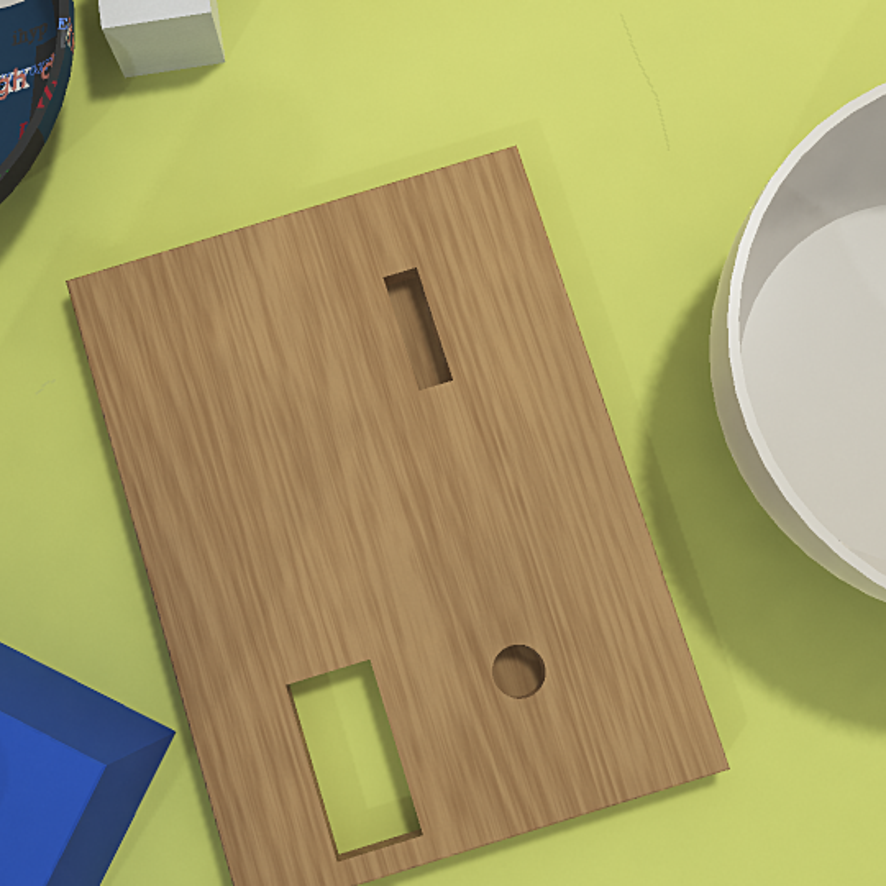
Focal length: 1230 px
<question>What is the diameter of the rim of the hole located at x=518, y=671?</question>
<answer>about 1.3 centimeters</answer>
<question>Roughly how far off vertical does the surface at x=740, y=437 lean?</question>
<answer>about 3 degrees</answer>
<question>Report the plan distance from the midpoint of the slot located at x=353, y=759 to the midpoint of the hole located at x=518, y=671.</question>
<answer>about 4.5 centimeters</answer>
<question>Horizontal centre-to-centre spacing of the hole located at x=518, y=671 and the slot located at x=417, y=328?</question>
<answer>about 8.9 centimeters</answer>
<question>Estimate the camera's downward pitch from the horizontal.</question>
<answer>about 81 degrees</answer>
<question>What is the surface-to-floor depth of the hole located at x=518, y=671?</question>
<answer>about 0.8 centimeters</answer>
